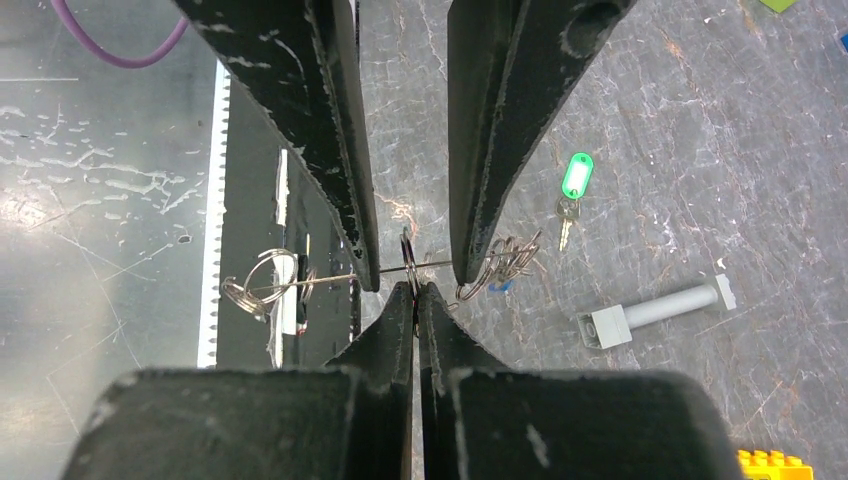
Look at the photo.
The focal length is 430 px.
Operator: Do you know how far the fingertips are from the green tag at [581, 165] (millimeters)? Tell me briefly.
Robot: About 322 millimeters from the green tag at [581, 165].
